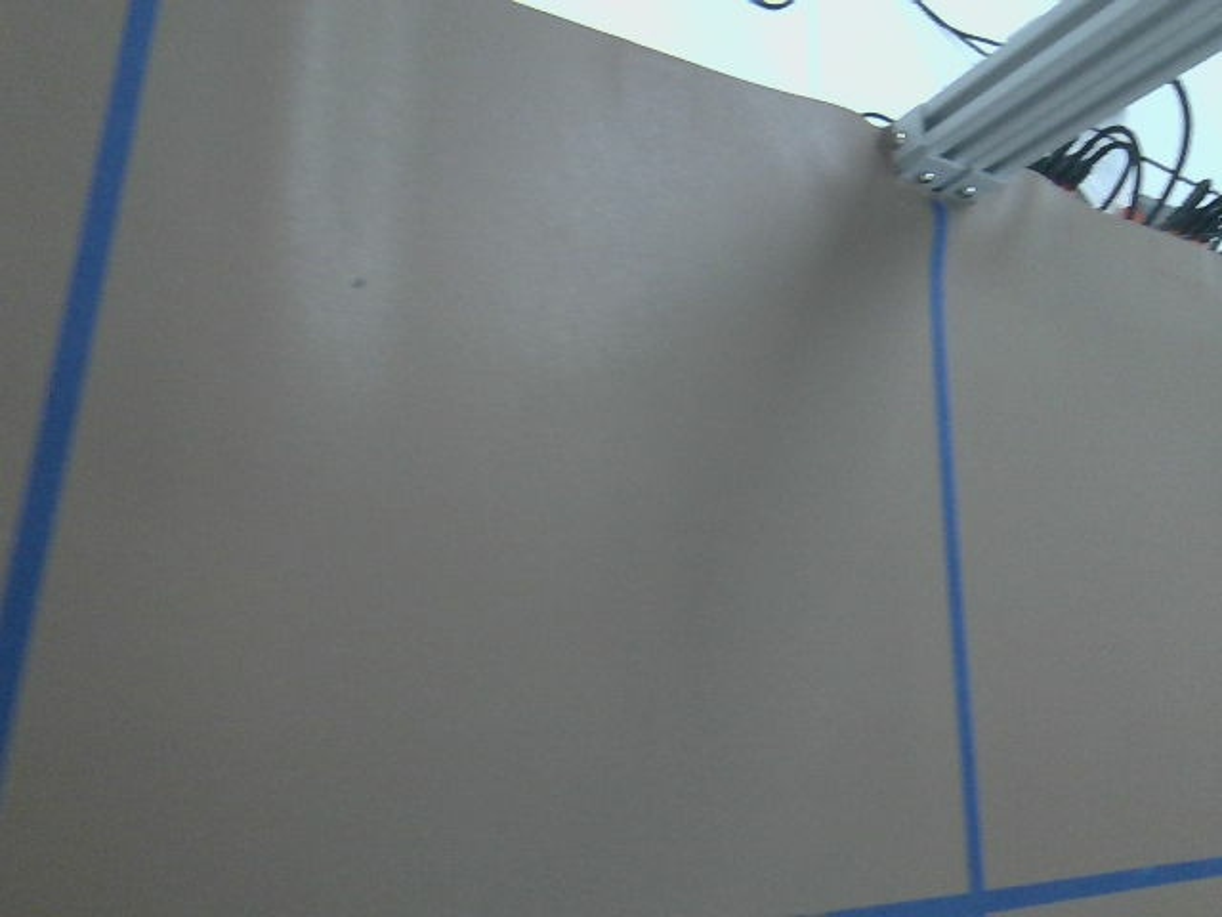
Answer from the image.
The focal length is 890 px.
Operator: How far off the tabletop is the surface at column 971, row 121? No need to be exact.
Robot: Roughly 3 centimetres.
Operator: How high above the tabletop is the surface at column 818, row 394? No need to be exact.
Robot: Roughly 0 centimetres.
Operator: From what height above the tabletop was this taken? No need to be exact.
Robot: Roughly 33 centimetres.
